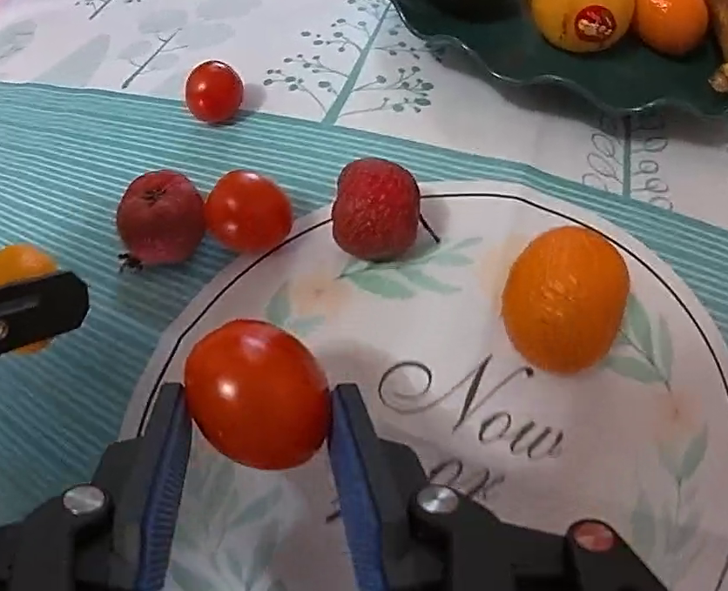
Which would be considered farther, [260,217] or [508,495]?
[260,217]

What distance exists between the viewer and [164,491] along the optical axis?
87mm

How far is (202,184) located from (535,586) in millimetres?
190

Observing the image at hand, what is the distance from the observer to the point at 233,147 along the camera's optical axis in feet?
0.72

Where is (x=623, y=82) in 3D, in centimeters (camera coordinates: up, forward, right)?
(9.3, 21.0, 12.3)

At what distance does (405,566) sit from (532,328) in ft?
0.26

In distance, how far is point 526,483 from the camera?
0.14 metres

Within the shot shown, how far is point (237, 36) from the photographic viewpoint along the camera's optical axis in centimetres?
26.8

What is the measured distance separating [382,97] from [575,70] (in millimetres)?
93

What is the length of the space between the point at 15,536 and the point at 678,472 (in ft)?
0.54

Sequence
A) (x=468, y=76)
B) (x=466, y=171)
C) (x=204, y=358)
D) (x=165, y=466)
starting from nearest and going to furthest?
(x=165, y=466) → (x=204, y=358) → (x=466, y=171) → (x=468, y=76)

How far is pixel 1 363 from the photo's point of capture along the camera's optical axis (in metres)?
0.17

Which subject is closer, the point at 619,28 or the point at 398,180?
the point at 398,180

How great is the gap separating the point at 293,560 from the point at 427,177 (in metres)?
0.14

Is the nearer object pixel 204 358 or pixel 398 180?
pixel 204 358

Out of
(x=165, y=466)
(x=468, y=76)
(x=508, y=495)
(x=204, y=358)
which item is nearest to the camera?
(x=165, y=466)

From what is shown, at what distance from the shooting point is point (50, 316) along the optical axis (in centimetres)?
13.4

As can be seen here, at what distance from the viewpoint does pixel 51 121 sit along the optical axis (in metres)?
0.25

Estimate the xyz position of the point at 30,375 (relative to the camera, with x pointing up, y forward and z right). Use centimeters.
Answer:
(-3.2, 16.9, -12.2)

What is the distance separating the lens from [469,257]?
17.9 cm

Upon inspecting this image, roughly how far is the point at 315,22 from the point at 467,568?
0.902 feet

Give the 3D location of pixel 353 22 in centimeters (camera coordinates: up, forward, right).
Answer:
(14.6, 26.1, -0.1)

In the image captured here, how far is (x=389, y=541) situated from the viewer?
76mm
